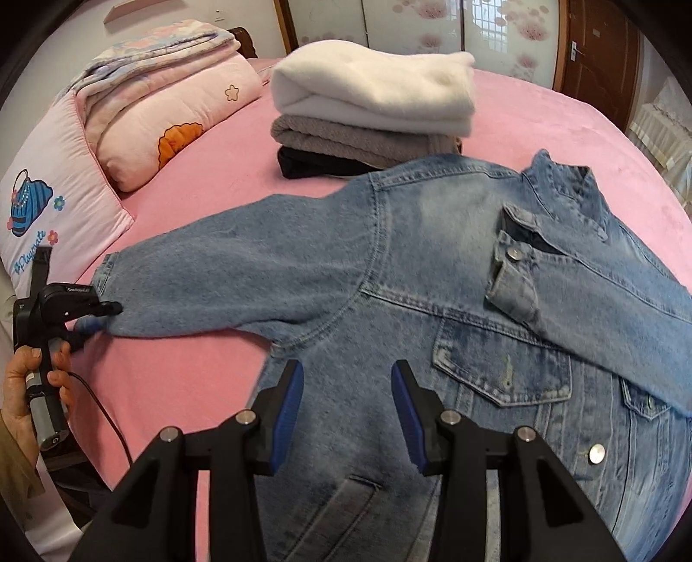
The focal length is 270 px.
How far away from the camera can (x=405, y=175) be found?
10.61 inches

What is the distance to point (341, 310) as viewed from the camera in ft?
0.672

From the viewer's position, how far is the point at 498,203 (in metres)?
0.252

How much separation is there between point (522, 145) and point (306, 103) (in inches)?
15.13

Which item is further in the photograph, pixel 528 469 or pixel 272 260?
pixel 272 260

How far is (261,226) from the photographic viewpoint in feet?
0.927

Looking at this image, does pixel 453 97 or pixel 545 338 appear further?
pixel 453 97

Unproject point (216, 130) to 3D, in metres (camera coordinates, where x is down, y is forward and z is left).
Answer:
(-0.466, 0.561, 0.362)

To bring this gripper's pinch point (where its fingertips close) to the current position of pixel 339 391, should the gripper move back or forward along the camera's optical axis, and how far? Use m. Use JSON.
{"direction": "forward", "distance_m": 0.047}

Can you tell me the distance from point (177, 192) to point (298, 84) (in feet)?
1.012

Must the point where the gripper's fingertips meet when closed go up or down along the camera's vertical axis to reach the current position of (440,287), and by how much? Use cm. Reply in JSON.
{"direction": "up", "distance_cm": 4.6}

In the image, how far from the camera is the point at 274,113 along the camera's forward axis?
1.811 ft

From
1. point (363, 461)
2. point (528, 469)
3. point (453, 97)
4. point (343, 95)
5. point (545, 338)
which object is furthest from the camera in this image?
point (343, 95)

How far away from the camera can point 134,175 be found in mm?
428

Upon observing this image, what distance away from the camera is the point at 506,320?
18.6cm

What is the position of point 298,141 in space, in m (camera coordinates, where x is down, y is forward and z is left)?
(-0.211, 0.307, 0.066)

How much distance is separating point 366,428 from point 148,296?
0.912ft

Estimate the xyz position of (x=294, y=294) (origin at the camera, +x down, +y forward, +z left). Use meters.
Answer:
(-0.003, 0.214, 0.043)

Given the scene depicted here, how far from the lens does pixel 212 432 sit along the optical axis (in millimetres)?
72

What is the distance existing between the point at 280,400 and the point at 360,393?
96mm

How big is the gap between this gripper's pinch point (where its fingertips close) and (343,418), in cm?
5.9

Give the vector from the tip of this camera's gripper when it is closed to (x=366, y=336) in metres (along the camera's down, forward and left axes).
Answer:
(-0.008, 0.063, -0.013)

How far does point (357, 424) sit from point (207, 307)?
166 mm

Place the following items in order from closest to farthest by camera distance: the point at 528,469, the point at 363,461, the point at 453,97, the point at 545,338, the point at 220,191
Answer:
the point at 528,469, the point at 363,461, the point at 545,338, the point at 453,97, the point at 220,191

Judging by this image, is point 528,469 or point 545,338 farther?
point 545,338

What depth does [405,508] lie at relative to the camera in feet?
0.424

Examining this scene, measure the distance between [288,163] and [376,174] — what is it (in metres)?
0.137
